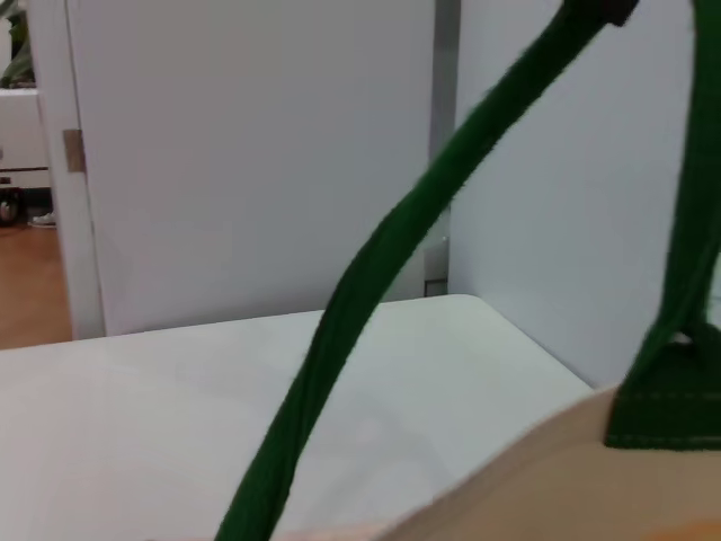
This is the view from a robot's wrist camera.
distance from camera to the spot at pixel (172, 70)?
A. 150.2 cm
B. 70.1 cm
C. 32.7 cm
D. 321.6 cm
B

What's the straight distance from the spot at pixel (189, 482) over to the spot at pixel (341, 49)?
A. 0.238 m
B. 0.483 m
B

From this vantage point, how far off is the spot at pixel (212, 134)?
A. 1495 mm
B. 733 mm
B

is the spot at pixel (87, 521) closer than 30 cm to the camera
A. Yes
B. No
B

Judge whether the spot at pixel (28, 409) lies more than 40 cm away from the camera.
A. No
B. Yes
B

